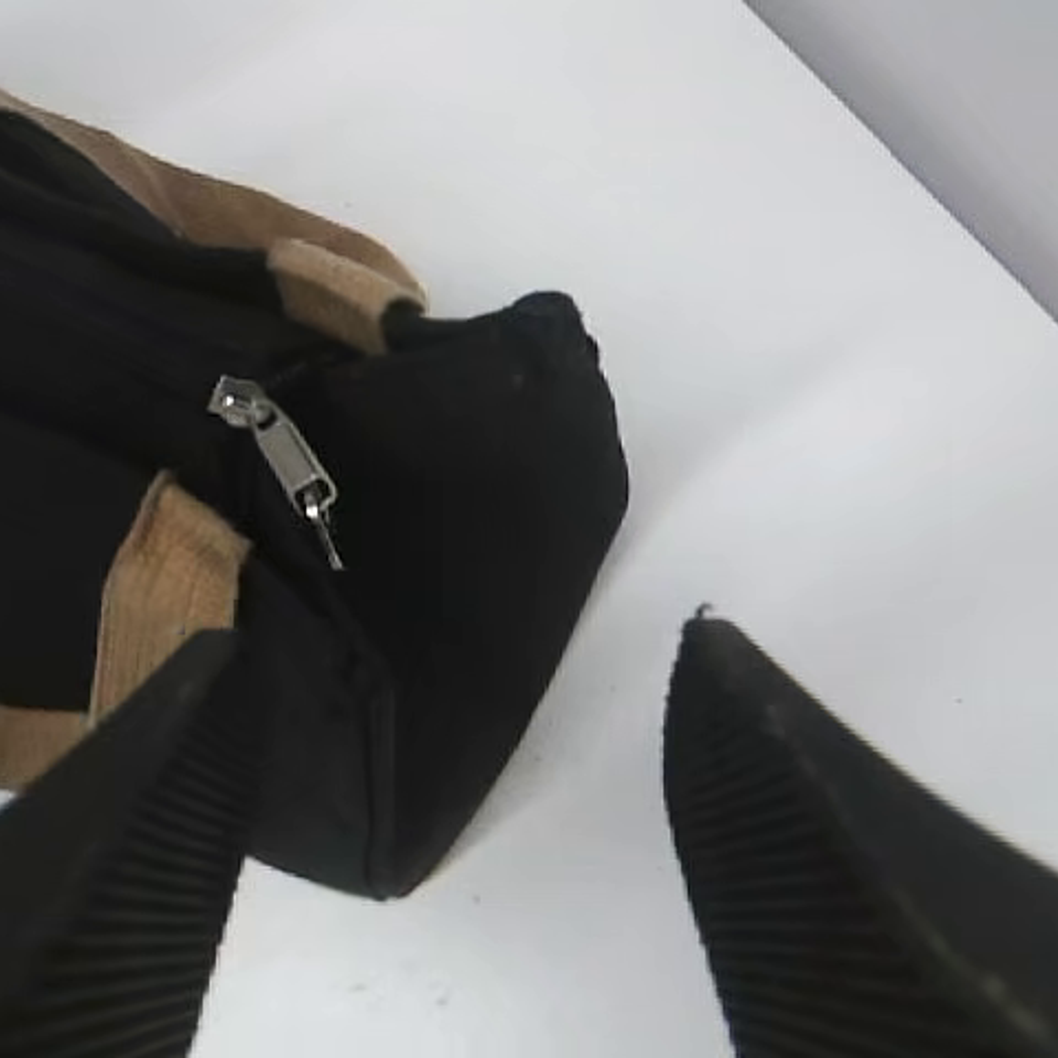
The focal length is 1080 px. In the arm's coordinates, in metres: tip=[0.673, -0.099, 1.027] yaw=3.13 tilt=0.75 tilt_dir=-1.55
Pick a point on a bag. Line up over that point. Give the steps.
Bag: at (102, 406)
Spot straight below the gripper: (466, 799)
Error right in the image ≈ -0.104 m
Error up in the image ≈ 0.109 m
Image right, in the arm's axes = (cos(yaw), sin(yaw)) = (cos(3.13), sin(3.13)) = (-1.000, 0.012)
Image up, in the arm's axes = (-sin(yaw), cos(yaw)) = (-0.012, -1.000)
Move = error right * image right + error up * image up = -0.104 * (-1.000, 0.012) + 0.109 * (-0.012, -1.000) = (0.103, -0.110) m
Goal = tip + move = (0.673, -0.099) + (0.103, -0.110) = (0.776, -0.209) m
Length of the move = sqrt(0.103^2 + (-0.110)^2) = 0.151 m
Lined up before moving (within 0.02 m)? 0.151 >= 0.02, so no
